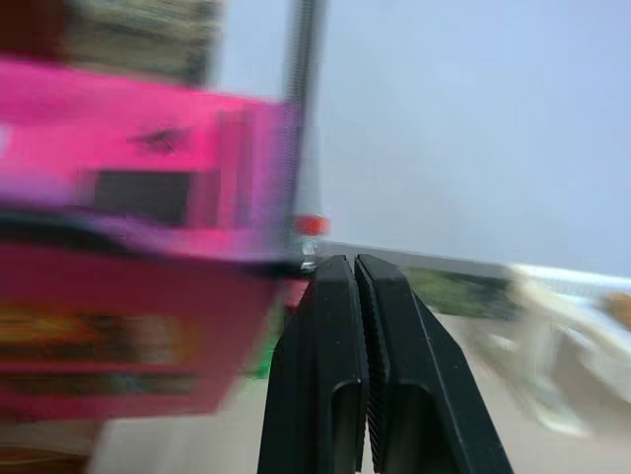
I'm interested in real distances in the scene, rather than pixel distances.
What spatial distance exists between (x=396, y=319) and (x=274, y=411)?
26mm

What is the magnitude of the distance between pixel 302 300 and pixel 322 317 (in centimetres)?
1.1

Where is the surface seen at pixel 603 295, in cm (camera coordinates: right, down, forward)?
(42.8, 8.4, 57.3)

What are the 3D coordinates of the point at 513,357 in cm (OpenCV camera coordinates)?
(25.2, 15.2, 49.5)

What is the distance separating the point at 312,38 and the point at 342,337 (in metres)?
0.705

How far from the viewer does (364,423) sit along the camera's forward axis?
0.063 meters

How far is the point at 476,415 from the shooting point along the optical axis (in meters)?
0.058

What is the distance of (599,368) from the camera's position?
382mm

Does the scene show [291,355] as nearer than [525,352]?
Yes

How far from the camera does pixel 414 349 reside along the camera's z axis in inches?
2.53

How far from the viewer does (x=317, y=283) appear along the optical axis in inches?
3.05

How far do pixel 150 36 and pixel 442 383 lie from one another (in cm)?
20.1

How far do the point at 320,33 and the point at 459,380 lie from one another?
716mm

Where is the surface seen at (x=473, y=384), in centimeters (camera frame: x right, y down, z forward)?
(2.5, 2.3, 6.2)

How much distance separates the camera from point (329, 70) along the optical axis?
684mm

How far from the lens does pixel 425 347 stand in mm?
65

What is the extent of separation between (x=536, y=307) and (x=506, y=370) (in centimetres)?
9.3

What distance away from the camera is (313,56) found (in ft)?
2.231

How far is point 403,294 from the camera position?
0.074 metres
